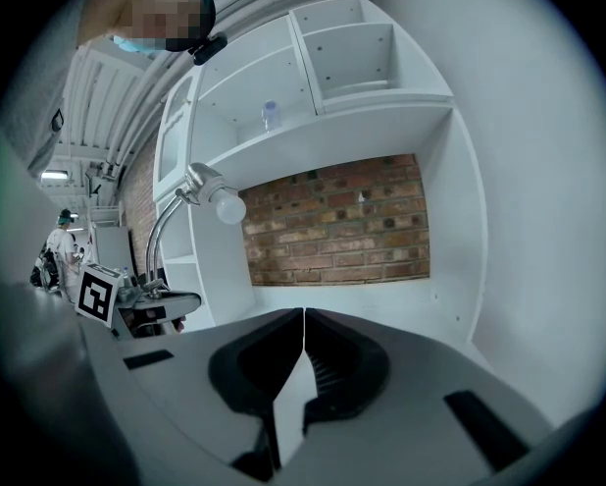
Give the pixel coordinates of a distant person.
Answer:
(60, 249)

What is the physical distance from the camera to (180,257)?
1.710ft

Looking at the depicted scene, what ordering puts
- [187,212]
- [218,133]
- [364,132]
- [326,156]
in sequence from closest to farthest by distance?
[364,132], [326,156], [218,133], [187,212]

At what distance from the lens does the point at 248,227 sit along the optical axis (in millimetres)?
675

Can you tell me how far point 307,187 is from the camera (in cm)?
56.0

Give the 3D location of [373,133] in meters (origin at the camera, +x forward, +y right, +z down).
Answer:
(0.277, 0.163, -0.258)

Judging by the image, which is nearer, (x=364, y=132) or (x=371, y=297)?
(x=364, y=132)

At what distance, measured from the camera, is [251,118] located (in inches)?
20.07

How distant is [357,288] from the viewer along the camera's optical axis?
1.590 ft

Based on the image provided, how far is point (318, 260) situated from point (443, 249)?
429 millimetres

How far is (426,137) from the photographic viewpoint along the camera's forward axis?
27.2 cm

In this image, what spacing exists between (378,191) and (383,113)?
0.992 ft

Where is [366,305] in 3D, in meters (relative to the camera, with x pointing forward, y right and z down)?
(0.479, 0.222, 0.224)

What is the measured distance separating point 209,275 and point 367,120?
1.907 ft

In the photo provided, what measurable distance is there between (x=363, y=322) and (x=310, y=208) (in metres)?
0.52

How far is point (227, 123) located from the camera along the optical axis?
49.7 cm

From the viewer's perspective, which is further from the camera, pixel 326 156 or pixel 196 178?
pixel 326 156

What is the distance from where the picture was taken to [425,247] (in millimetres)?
448
